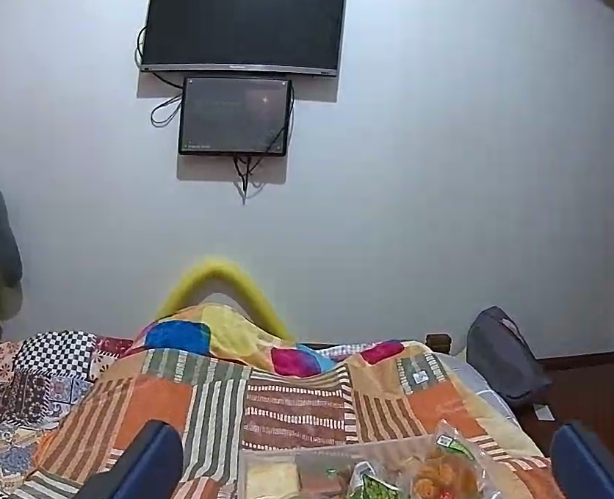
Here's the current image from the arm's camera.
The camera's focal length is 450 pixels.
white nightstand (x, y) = Can't see any white nightstand
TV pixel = (244,20)
